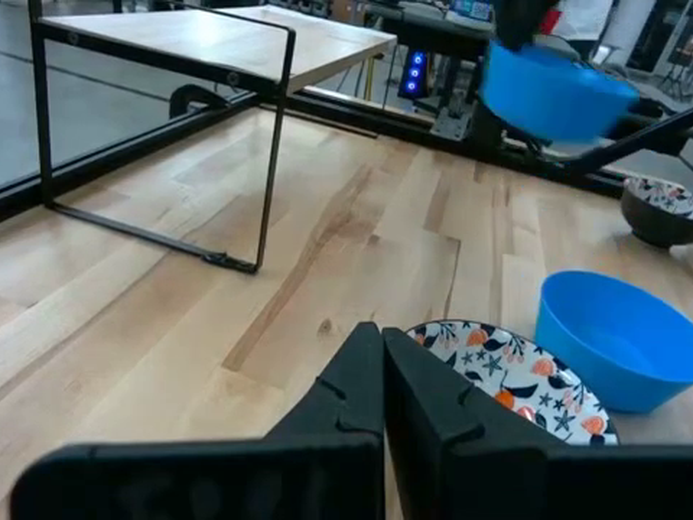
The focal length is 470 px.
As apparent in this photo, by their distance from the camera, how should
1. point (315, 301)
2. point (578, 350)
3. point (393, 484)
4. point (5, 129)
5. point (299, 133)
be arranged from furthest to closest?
point (5, 129)
point (299, 133)
point (315, 301)
point (578, 350)
point (393, 484)

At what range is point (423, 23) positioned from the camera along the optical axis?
101.7cm

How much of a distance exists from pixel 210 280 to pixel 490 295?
0.814ft

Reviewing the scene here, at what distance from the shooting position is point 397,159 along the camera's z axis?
66.8cm

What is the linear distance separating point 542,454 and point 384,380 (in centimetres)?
4.6

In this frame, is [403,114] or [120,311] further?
[403,114]

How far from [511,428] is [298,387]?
250 millimetres

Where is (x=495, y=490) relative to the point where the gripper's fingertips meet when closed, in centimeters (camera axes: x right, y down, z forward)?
(0.6, 0.3, -6.2)

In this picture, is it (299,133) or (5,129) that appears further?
(5,129)

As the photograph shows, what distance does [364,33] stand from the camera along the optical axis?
2.079ft

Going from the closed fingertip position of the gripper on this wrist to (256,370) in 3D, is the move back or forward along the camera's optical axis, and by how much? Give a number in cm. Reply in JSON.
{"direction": "forward", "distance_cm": 19.5}

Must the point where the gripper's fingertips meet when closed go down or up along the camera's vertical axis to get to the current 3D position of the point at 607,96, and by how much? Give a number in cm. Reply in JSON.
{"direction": "up", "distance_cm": 13.6}

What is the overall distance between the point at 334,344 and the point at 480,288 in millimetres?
170

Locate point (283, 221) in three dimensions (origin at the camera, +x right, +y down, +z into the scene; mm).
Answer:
(-63, -38, 472)

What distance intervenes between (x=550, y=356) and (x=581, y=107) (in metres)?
0.179

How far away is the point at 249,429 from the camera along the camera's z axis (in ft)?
0.883

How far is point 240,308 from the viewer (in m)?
0.354

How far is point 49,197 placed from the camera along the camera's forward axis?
415 mm

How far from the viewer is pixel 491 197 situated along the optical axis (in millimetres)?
619

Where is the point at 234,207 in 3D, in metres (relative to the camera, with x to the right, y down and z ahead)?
(-0.115, -0.054, 0.479)

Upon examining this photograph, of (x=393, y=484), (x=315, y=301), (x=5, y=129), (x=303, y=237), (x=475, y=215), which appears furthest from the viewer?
(x=5, y=129)

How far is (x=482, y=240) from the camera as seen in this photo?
51.7 cm

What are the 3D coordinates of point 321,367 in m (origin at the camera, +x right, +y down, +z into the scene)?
(-0.017, 0.073, 0.318)

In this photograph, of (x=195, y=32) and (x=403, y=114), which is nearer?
(x=195, y=32)

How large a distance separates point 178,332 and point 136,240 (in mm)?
121

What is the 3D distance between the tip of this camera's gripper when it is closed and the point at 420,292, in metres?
0.310

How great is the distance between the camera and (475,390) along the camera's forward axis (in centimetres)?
7.3
